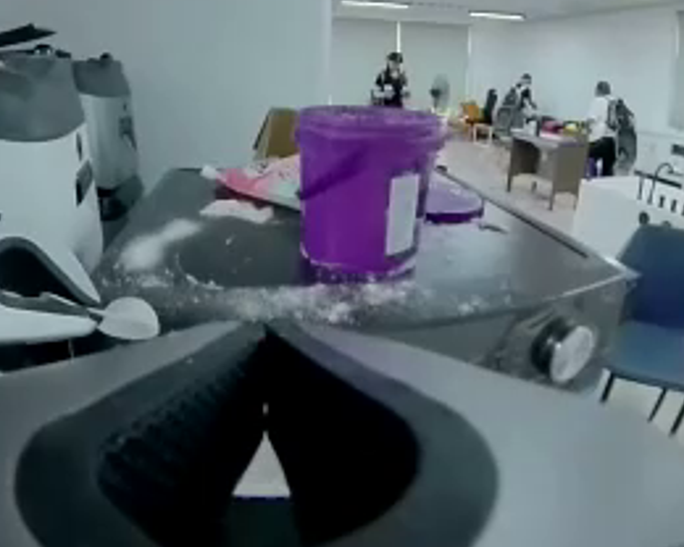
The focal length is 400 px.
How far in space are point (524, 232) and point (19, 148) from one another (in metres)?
0.709

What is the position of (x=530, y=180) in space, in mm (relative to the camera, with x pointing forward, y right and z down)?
(5019, 2477, -1080)

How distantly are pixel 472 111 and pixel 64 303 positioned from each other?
6.144 m

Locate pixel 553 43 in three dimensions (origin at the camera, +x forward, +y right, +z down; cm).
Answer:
(490.3, 324.0, -304.4)

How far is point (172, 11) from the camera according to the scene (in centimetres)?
125.9

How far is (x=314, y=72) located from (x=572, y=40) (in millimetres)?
5184

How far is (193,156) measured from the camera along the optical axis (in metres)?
1.595

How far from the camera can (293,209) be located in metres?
0.597

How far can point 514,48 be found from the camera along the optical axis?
5206 mm

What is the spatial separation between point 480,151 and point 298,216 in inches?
233.64

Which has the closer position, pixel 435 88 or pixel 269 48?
pixel 269 48

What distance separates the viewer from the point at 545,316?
41.9 centimetres

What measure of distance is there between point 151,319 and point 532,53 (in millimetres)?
6529

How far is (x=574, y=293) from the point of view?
1.391 feet

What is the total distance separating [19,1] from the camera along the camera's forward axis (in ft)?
3.359

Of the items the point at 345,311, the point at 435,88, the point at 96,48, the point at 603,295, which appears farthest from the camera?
the point at 435,88

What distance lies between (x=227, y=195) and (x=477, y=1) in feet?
17.369

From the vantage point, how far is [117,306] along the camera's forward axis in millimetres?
279

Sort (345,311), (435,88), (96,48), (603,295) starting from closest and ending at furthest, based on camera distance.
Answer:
(345,311) < (603,295) < (96,48) < (435,88)

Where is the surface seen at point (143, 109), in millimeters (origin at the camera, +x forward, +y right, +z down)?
(1428, -835, -653)

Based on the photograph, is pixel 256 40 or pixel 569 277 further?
pixel 256 40

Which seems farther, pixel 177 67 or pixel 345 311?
pixel 177 67

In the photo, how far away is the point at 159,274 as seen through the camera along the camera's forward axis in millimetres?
391
